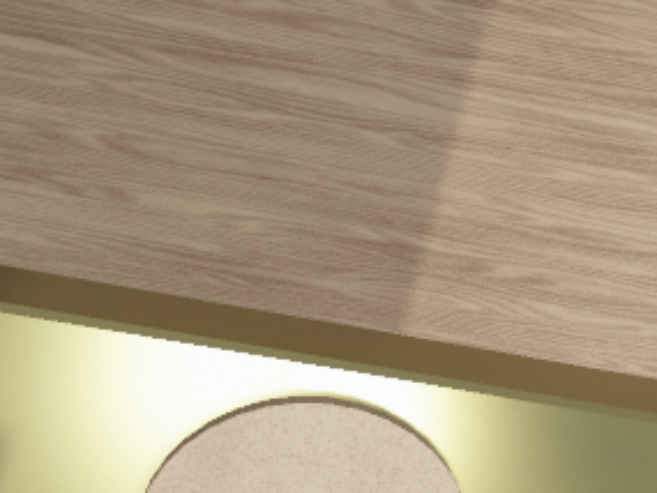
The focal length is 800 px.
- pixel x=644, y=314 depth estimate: 114.5 cm
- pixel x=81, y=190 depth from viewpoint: 100.4 cm
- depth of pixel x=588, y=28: 101.6 cm
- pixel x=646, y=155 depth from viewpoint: 107.5 cm
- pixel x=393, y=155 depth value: 103.7 cm
